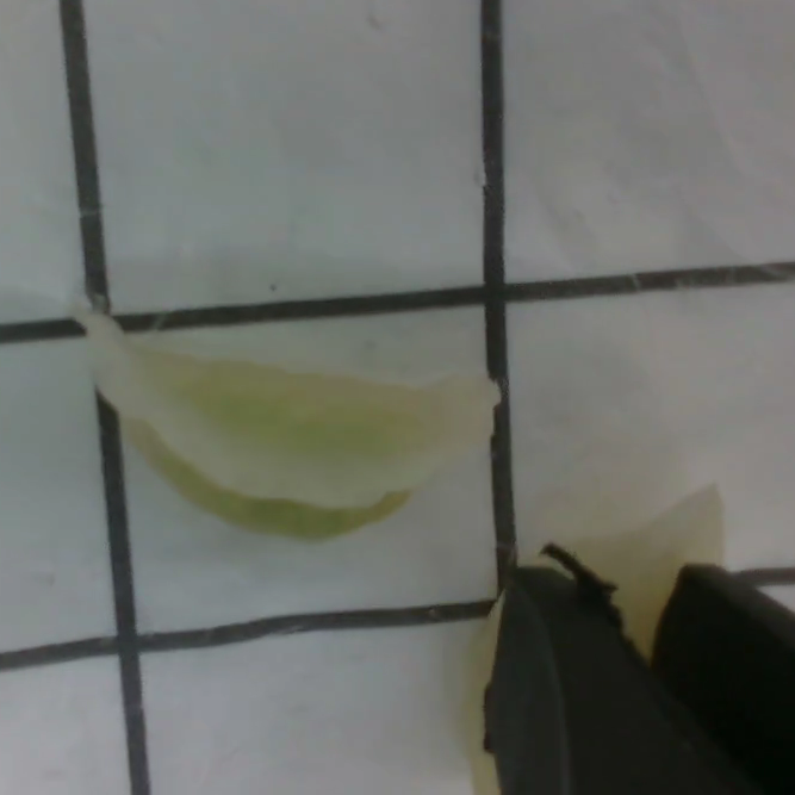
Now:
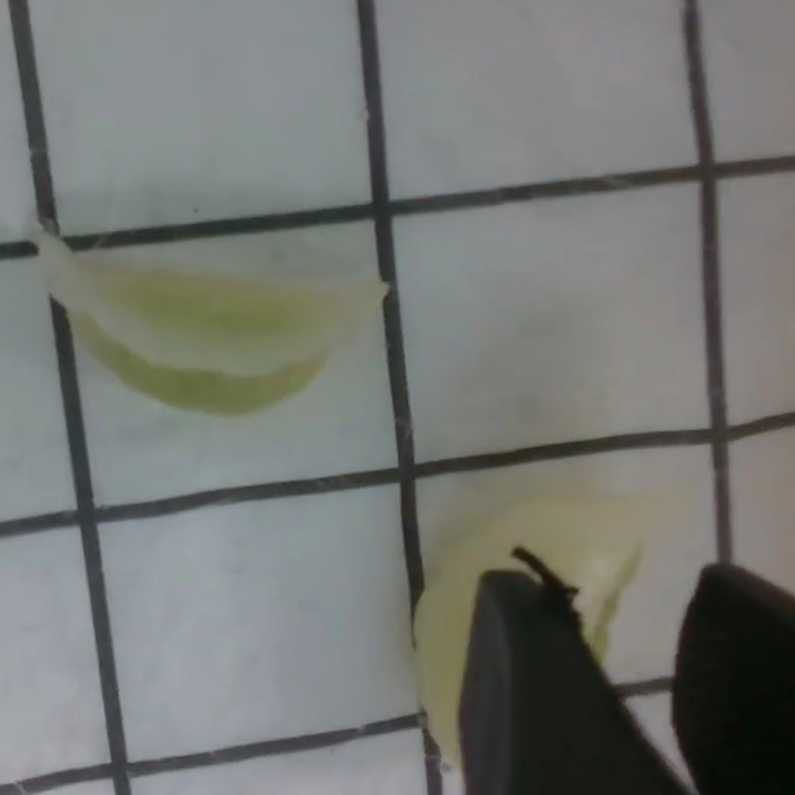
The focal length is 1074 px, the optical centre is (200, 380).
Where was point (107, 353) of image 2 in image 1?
[166, 466]
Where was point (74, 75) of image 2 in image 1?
[136, 125]
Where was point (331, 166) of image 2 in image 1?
[437, 240]
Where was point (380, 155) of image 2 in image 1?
[497, 229]
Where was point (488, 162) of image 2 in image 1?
[627, 243]
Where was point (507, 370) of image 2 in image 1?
[633, 488]
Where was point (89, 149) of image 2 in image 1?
[151, 214]
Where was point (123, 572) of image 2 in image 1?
[167, 709]
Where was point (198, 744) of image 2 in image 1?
out of view
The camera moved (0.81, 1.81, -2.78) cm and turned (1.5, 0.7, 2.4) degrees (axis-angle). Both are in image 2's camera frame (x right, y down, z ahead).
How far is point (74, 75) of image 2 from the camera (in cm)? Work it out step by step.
In image 1: (136, 125)
Lens distortion: small
Without the rotation = (136, 125) rotated by (-1.5, -0.7, -2.4) degrees = (113, 157)
Disparity in y = 157 − 75 = 82 px
Pixels from centre = 157 − 380 = -223 px
Depth = (focal length × move down − pixels from centre × move ahead) / disparity = (1074 × 1.81 − (-223) × (-2.78)) / 82 = (1943.94 − 619.94) / 82 = 1324 / 82 = 16.1 cm
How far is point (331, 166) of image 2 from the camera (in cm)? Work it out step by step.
In image 1: (437, 240)
Lens distortion: small
Without the rotation = (437, 240) rotated by (-1.5, -0.7, -2.4) degrees = (417, 259)
Disparity in y = 259 − 166 = 93 px
Pixels from centre = 259 − 380 = -121 px
Depth = (focal length × move down − pixels from centre × move ahead) / disparity = (1074 × 1.81 − (-121) × (-2.78)) / 93 = (1943.94 − 336.38) / 93 = 1607.56 / 93 = 17.3 cm
